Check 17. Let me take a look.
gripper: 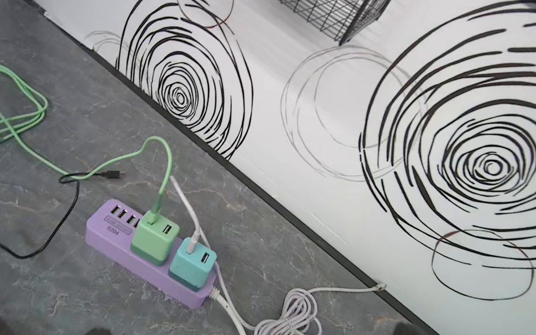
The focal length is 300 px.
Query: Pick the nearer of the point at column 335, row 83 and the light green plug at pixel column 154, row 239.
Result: light green plug at pixel column 154, row 239
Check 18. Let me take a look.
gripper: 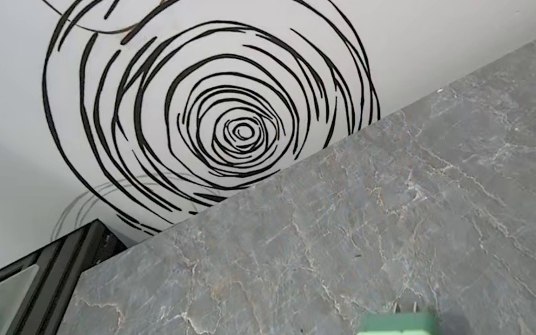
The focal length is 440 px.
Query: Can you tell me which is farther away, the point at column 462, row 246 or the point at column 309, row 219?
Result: point at column 309, row 219
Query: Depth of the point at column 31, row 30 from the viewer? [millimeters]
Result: 434
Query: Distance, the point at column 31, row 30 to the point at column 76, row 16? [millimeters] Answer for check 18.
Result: 38
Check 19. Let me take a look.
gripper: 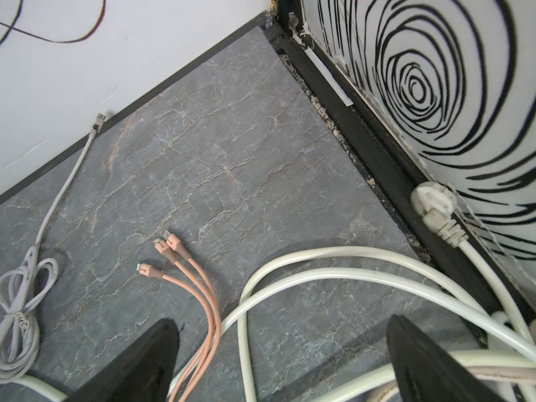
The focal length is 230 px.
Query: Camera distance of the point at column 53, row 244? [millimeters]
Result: 274
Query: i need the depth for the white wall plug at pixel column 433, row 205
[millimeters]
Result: 178
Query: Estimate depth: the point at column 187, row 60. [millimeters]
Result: 310
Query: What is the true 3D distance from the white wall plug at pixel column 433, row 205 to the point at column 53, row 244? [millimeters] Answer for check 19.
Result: 398
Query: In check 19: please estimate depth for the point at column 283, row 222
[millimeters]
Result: 199
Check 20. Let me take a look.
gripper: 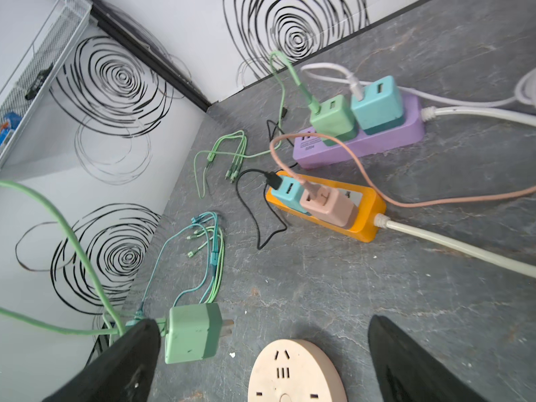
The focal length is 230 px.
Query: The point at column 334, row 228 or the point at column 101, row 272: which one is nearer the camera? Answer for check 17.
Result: point at column 101, row 272
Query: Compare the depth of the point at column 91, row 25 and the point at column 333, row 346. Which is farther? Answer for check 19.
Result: point at column 91, row 25
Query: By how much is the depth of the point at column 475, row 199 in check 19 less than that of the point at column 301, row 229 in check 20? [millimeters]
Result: 146
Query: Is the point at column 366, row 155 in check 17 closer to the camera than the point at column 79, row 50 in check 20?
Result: yes
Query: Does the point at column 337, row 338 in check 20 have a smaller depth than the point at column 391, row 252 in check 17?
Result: yes
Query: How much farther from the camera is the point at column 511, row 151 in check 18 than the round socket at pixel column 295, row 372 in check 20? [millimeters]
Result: 63
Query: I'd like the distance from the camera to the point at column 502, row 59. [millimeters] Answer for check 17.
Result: 347
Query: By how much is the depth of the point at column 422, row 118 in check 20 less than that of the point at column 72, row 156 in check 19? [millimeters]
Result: 60
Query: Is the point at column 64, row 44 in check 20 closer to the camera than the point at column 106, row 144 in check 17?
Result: no
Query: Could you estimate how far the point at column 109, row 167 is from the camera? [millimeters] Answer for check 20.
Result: 650
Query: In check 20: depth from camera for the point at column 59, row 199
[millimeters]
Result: 579
